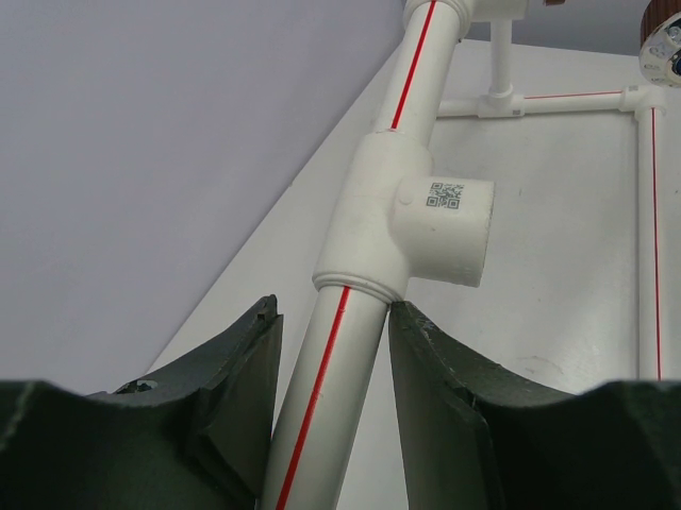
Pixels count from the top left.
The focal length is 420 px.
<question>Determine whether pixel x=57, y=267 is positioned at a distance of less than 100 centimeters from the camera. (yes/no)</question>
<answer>yes</answer>
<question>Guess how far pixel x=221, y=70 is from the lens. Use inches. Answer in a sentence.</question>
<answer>Measured from the camera, pixel x=221, y=70 is 21.7 inches away.</answer>
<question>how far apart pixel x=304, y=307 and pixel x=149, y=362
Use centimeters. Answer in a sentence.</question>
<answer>From pixel x=304, y=307 to pixel x=149, y=362 it is 27.3 centimeters.</answer>
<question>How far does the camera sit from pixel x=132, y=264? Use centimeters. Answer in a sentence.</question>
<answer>Pixel x=132, y=264 is at a depth of 55.9 centimeters.</answer>
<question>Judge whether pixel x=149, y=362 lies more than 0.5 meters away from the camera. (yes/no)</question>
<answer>yes</answer>
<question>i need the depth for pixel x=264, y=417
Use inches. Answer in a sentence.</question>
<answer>The camera sees pixel x=264, y=417 at a depth of 4.5 inches.</answer>
